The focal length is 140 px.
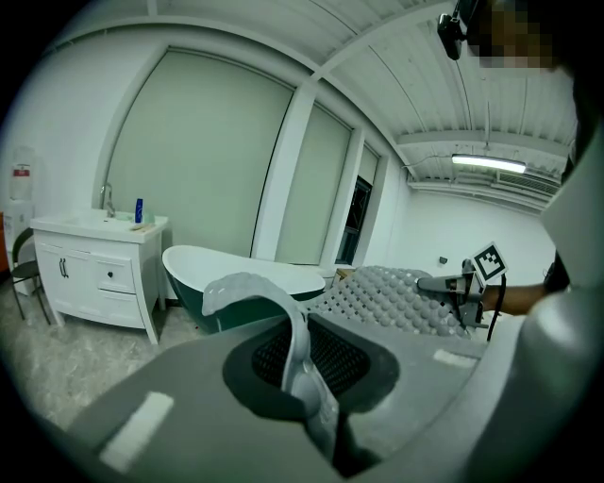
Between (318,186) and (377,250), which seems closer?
(318,186)

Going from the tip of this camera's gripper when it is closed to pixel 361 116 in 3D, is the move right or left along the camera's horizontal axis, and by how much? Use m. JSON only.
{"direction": "right", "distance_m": 0.788}

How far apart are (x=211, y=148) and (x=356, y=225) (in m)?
2.281

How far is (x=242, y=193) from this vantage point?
124.3 cm

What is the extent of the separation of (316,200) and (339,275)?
94.3 cm

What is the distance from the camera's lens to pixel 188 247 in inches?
34.26

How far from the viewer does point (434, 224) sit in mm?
2319

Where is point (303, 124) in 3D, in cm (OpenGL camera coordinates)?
(0.2, 120.2, -120.4)

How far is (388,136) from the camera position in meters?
1.647

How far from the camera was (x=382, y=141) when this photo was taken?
1.800 metres

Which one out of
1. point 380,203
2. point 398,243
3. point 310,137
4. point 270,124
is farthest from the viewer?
point 398,243

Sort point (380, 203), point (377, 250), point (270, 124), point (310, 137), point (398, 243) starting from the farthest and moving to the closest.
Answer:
point (398, 243)
point (377, 250)
point (380, 203)
point (310, 137)
point (270, 124)

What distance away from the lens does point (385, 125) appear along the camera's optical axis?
5.084 ft

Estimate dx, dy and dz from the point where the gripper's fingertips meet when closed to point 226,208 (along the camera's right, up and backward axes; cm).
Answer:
(-70.9, 35.8, -109.2)

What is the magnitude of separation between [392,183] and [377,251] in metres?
1.256

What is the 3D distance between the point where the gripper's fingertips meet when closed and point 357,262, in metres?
2.459

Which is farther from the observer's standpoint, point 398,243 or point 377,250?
point 398,243

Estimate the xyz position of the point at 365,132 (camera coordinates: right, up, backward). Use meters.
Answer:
(0.872, 1.533, -1.606)

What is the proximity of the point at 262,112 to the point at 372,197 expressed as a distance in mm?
2004

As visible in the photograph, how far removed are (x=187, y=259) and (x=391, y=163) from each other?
302.6 centimetres

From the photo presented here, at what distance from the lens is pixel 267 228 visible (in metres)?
1.326

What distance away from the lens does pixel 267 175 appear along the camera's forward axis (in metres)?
1.311

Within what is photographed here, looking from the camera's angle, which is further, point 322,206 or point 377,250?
point 377,250

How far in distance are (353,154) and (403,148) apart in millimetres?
1136

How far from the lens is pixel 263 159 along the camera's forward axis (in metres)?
1.256

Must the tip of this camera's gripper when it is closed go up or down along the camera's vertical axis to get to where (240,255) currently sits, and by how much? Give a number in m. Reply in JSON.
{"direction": "down", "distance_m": 0.082}

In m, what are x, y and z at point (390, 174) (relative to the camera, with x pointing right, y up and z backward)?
(1.499, 1.157, -2.099)
